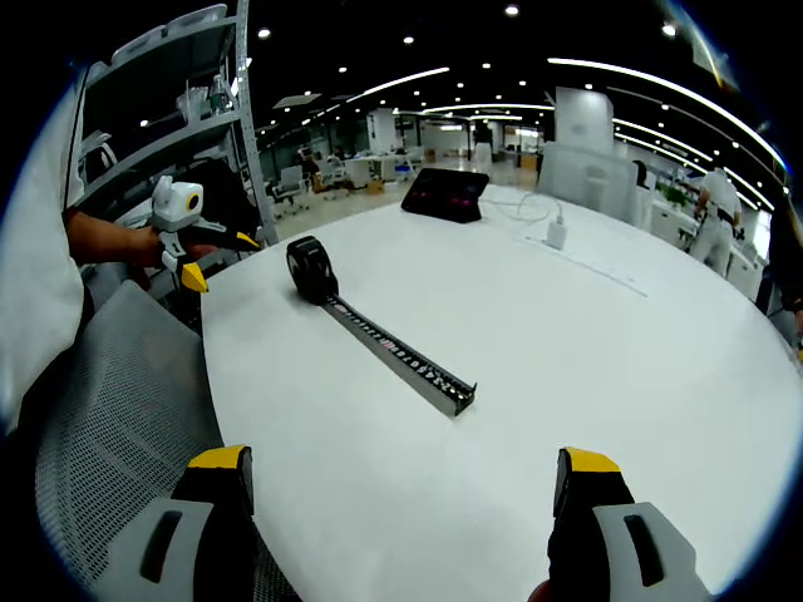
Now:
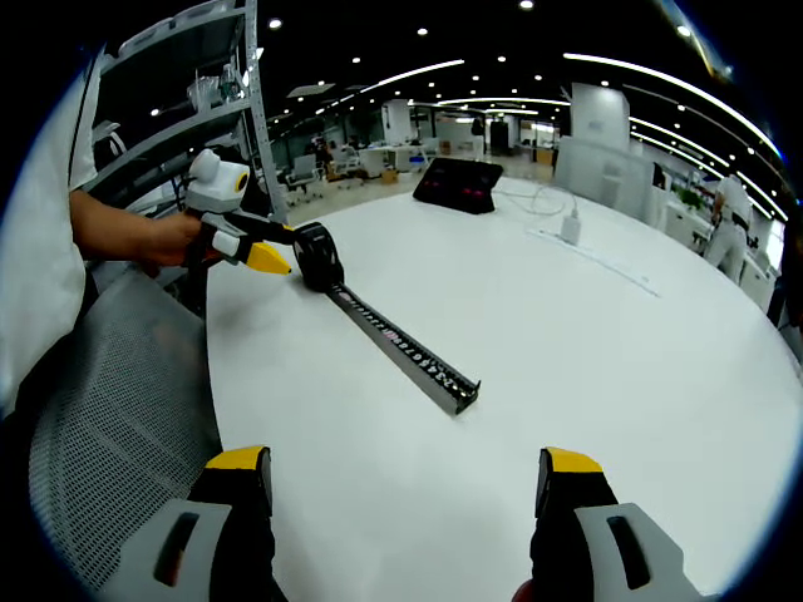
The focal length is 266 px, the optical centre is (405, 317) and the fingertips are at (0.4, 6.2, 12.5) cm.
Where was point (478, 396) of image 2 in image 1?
[475, 398]
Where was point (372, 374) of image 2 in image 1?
[368, 380]
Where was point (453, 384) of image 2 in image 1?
[451, 388]
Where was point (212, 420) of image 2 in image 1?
[216, 436]
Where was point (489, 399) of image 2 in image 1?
[486, 400]
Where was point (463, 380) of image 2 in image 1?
[460, 384]
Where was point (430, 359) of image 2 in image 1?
[427, 365]
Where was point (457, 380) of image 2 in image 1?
[454, 384]
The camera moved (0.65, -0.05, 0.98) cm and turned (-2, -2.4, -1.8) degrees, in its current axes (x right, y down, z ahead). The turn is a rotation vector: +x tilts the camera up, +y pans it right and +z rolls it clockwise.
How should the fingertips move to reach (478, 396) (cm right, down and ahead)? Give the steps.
In image 1: (475, 398)
Lens distortion: small
Corrected for the turn = (475, 398) rotated by (2, 2.4, 1.8) degrees = (484, 391)
Parallax in x = 484 − 478 = 6 px, too small to triangulate
Depth by eye ≈ 19.6 cm
Right of the camera ≈ 5.7 cm
Down from the camera ≈ 6.2 cm
From the fingertips = (right, down, depth) − fingertips = (5.7, 6.2, 19.6) − (0.4, 6.2, 12.5) = (5.3, 0.0, 7.1) cm
If I closed now, would that point be between the fingertips? no
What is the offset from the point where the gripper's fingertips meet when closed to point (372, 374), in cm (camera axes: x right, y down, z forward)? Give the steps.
In image 1: (368, 380)
Lens distortion: small
Corrected for the turn = (368, 380) rotated by (2, 2.4, 1.8) degrees = (378, 369)
Parallax in x = 378 − 372 = 6 px, too small to triangulate
Depth by eye ≈ 22.8 cm
Right of the camera ≈ -3.0 cm
Down from the camera ≈ 5.0 cm
From the fingertips = (right, down, depth) − fingertips = (-3.0, 5.0, 22.8) − (0.4, 6.2, 12.5) = (-3.4, -1.2, 10.3) cm
If I closed now, would that point be between the fingertips? no
